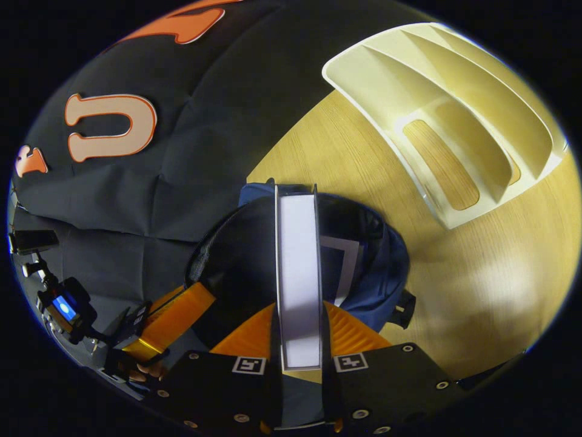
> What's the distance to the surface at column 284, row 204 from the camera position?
about 13.9 cm
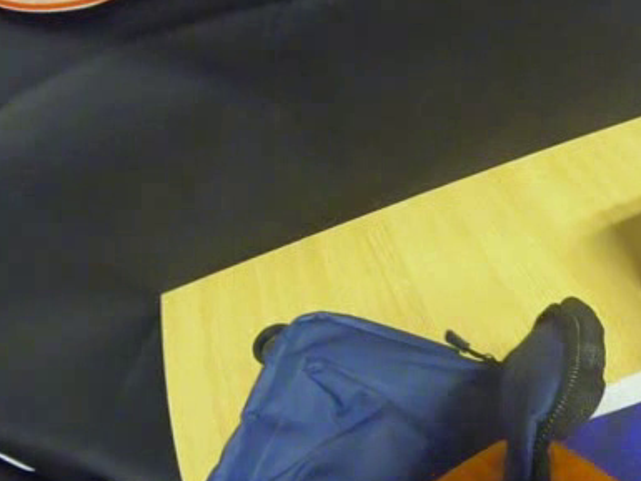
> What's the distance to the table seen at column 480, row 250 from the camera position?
about 54.6 cm
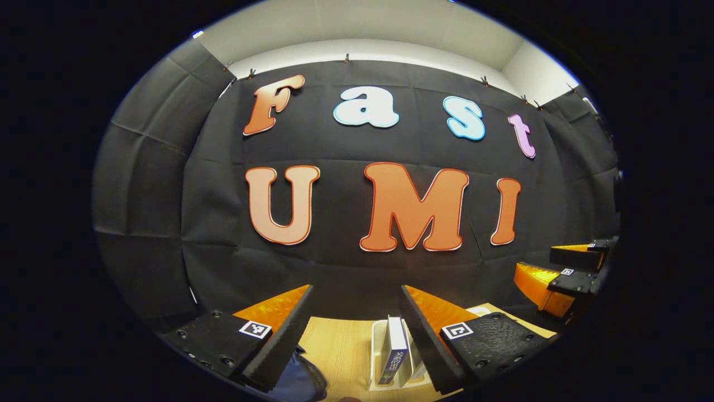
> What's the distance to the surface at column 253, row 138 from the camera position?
about 59.4 cm
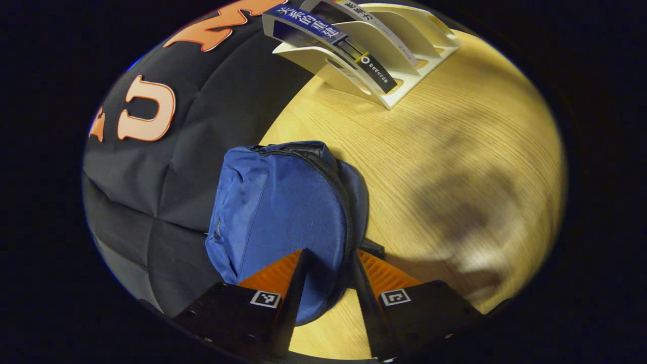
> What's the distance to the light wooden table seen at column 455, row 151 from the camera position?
about 12.0 cm
